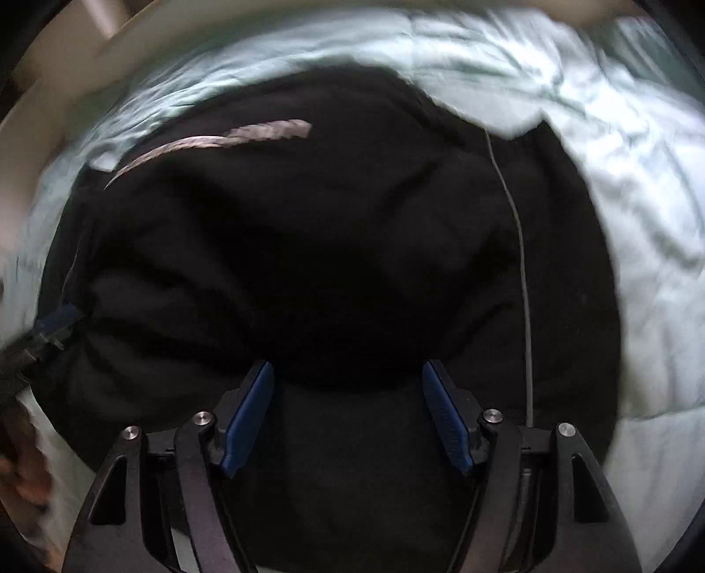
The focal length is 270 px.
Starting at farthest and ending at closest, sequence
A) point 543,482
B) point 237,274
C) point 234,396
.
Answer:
point 237,274 > point 234,396 > point 543,482

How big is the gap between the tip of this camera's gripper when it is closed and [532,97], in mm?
325

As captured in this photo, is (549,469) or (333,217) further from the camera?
(333,217)

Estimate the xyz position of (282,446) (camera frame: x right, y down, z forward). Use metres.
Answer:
(-0.031, 0.067, 0.102)

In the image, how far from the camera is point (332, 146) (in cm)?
11.3

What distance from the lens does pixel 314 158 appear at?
10.9 cm

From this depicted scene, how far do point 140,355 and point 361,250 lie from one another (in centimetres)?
11.1

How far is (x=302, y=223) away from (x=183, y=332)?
0.07 metres

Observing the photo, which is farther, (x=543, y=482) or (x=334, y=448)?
(x=334, y=448)

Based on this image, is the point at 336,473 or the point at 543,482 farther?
the point at 336,473

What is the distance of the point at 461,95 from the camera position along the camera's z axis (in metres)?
0.20

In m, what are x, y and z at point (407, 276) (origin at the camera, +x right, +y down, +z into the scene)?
(0.022, -0.007, 0.107)

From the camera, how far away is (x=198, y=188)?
10.0 centimetres

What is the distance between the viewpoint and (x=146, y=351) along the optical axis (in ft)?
0.31

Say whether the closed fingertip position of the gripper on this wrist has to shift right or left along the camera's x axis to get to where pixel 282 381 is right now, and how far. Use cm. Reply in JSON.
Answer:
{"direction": "left", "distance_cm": 3.3}

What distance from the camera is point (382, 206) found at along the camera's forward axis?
0.11 metres

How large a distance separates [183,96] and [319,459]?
481 millimetres

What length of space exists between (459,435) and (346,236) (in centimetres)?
8.1

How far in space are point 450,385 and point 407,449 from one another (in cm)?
3.6

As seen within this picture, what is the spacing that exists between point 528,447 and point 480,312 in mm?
70

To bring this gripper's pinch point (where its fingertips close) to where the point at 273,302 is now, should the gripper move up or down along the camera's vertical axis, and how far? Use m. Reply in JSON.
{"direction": "up", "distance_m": 0.033}

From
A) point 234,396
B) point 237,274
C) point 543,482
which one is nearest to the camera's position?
point 543,482

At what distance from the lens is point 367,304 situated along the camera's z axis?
108 mm

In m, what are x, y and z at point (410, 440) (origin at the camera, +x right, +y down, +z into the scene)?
(0.024, 0.063, 0.102)

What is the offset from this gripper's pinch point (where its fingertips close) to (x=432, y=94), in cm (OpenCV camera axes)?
(7.8, -23.4, 7.9)

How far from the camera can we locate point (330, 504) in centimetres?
8.7

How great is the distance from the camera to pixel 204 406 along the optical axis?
3.79 inches
